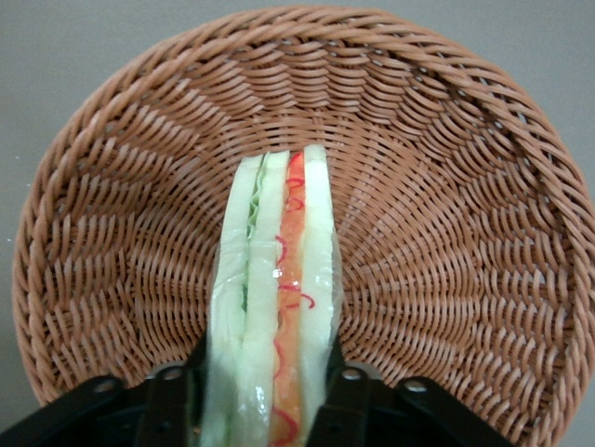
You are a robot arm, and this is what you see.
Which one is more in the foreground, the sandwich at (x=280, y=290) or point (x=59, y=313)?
sandwich at (x=280, y=290)
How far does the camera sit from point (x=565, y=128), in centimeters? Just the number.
21.5
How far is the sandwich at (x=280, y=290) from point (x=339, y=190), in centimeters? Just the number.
8.5
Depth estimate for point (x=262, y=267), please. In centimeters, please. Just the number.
15.1
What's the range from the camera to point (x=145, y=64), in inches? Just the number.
6.2
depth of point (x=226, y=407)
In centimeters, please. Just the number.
12.7
